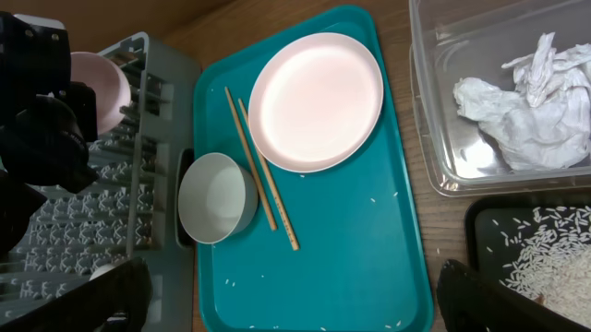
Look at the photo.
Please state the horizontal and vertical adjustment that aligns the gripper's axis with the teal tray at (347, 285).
right 61 mm, then down 195 mm
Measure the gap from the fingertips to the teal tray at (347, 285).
around 274 mm
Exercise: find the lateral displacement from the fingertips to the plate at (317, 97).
right 30 mm
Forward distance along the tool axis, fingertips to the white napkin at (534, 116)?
around 179 mm
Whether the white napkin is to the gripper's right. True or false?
true
